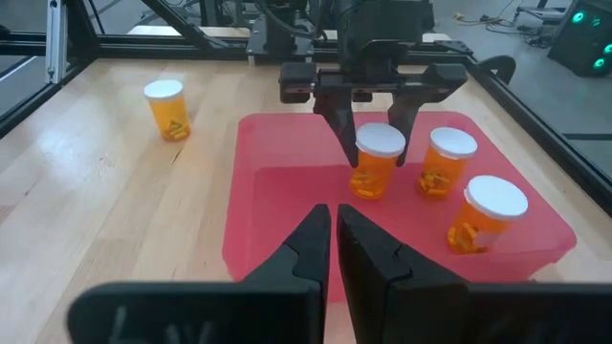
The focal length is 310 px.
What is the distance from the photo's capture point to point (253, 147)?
0.353 meters

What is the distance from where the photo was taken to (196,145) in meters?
0.392

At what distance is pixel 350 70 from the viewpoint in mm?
296

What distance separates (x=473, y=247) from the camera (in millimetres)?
274

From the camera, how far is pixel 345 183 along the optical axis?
0.350 meters

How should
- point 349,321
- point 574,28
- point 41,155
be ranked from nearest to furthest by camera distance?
point 349,321, point 41,155, point 574,28

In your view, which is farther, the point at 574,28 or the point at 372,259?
the point at 574,28

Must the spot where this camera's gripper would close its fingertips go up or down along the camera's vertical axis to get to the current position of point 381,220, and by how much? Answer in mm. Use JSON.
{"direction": "down", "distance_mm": 32}

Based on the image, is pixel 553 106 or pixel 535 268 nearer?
pixel 535 268

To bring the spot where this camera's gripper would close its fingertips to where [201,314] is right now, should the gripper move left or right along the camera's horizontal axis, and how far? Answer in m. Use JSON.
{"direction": "left", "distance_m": 0.022}

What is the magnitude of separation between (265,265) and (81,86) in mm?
584

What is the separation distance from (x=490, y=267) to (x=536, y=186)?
0.645 feet

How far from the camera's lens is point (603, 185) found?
33.9cm

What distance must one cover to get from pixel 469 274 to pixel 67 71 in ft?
2.161

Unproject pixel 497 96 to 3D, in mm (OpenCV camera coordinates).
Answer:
(321, -125, 508)

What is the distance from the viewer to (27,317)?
0.228 meters

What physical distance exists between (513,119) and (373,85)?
299 mm

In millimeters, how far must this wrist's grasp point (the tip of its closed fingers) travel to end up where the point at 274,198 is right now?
225

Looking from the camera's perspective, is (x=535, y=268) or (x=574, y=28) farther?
(x=574, y=28)

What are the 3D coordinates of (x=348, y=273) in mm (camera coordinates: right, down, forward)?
(12, 29, 85)

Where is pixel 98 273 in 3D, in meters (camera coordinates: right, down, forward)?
(-0.178, 0.088, 0.257)

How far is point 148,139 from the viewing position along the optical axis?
15.61 inches

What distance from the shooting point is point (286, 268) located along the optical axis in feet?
0.198

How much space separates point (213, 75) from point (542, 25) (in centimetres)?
473.6

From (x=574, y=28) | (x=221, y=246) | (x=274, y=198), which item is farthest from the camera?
(x=574, y=28)

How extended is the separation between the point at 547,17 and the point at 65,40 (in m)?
4.934

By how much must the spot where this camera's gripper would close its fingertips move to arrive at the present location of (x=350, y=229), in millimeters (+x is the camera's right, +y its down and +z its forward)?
(1, -3, -29)
